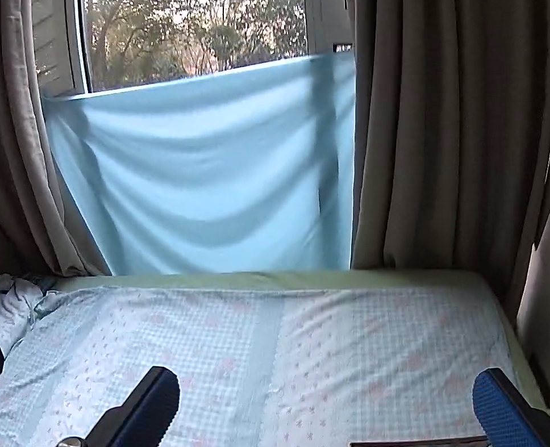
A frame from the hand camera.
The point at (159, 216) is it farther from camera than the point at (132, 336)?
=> Yes
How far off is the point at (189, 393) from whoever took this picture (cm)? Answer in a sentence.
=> In this image, the depth of the point at (189, 393) is roughly 70.5 cm.
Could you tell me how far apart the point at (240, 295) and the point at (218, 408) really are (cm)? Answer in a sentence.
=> The actual distance between the point at (240, 295) and the point at (218, 408) is close to 36.5 cm.
